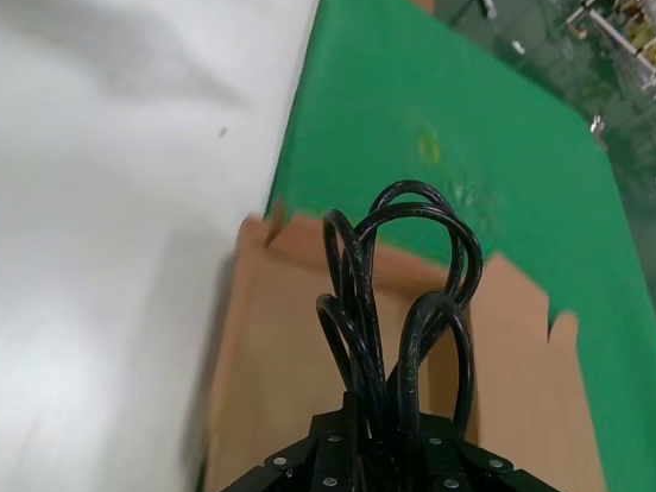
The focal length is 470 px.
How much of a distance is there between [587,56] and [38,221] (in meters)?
4.130

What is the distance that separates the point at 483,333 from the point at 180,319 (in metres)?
0.250

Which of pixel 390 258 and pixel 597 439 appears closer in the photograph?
pixel 390 258

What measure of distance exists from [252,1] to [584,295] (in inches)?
21.56

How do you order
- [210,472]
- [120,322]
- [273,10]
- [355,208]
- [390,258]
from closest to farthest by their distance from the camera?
1. [210,472]
2. [120,322]
3. [390,258]
4. [355,208]
5. [273,10]

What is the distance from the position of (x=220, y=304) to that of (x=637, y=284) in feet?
2.071

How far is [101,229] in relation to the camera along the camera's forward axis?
336mm

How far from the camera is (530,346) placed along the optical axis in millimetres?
470

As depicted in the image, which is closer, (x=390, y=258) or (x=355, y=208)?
(x=390, y=258)

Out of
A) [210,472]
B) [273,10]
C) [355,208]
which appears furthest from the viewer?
[273,10]

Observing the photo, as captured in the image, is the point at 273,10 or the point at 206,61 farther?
the point at 273,10

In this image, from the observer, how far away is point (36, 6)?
1.282 ft

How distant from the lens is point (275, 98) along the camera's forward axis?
478mm

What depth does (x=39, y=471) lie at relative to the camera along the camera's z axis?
0.262 metres

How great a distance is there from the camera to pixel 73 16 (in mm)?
404

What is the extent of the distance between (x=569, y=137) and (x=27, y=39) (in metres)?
0.771

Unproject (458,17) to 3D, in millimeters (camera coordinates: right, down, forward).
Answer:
(792, -1393, 2773)

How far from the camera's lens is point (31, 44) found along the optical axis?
37.3 cm

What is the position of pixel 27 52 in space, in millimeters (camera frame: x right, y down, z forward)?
(-235, -151, 369)

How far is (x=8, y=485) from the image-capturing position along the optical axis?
0.832 ft

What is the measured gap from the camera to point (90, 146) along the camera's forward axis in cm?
36.0

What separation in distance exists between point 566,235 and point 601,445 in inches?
10.86

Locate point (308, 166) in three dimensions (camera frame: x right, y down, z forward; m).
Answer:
(-0.019, -0.076, 0.449)
